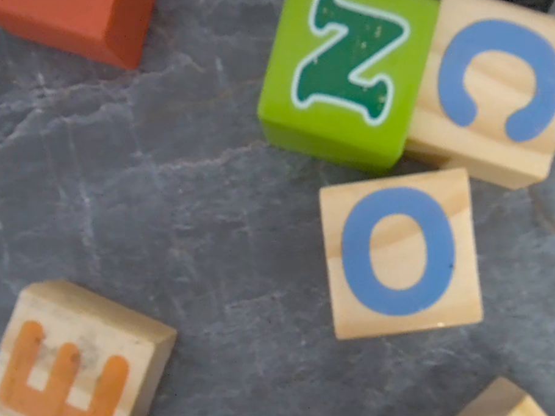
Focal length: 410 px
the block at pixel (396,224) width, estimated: 3.0 centimeters
